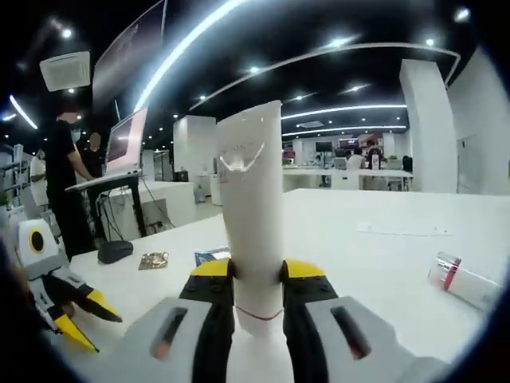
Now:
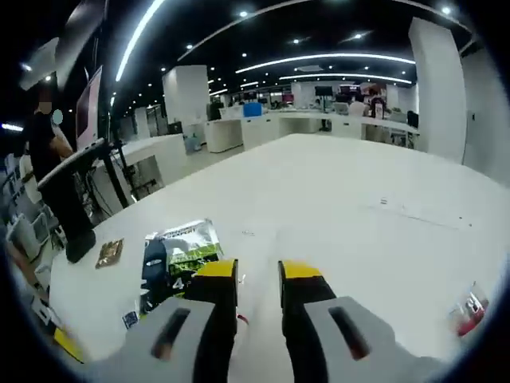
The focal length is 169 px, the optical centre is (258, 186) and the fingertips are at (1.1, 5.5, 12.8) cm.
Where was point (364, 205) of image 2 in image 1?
[357, 230]
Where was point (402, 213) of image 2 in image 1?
[389, 232]
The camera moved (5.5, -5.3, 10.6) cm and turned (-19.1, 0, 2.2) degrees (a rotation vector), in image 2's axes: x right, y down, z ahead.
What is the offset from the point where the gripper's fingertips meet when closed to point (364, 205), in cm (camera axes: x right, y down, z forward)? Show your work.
Match in image 1: (357, 230)
Lens distortion: too large to triangulate
Depth by eye ≈ 24.6 cm
Right of the camera ≈ 18.1 cm
Down from the camera ≈ 3.2 cm
From the fingertips = (right, down, depth) − fingertips = (18.1, 3.2, 24.6) − (1.1, 5.5, 12.8) = (17.0, -2.3, 11.8) cm
Would the fingertips close on that exact spot? no
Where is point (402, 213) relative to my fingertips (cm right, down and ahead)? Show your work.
Match in image 1: (389, 232)
Lens distortion: too large to triangulate
Depth by eye ≈ 20.4 cm
Right of the camera ≈ 24.1 cm
Down from the camera ≈ 4.5 cm
From the fingertips = (right, down, depth) − fingertips = (24.1, 4.5, 20.4) − (1.1, 5.5, 12.8) = (23.0, -1.0, 7.6) cm
Would the fingertips close on that exact spot? no
